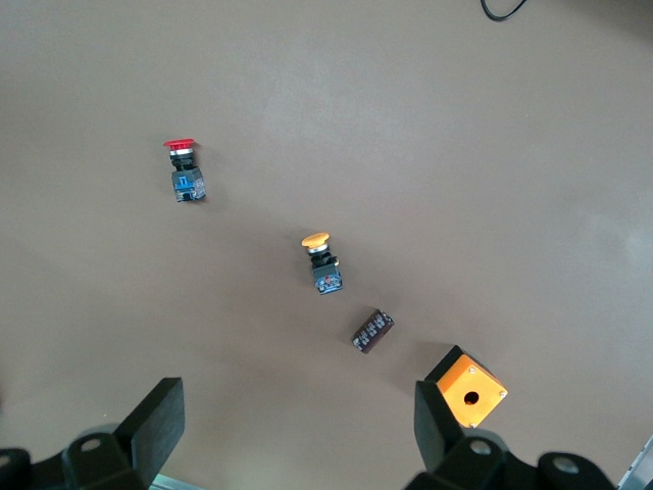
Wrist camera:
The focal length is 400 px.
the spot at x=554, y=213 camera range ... 56 cm.
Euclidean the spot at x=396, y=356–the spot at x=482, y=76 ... 42 cm.
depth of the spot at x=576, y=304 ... 59 cm.
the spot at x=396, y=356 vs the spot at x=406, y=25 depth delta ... 9 cm.
